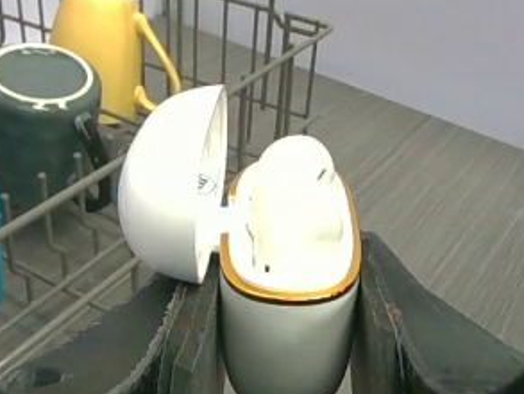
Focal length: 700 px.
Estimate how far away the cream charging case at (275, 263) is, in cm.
11.3
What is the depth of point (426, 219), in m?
0.622
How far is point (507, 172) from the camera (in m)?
0.710
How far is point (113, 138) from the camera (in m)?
0.599
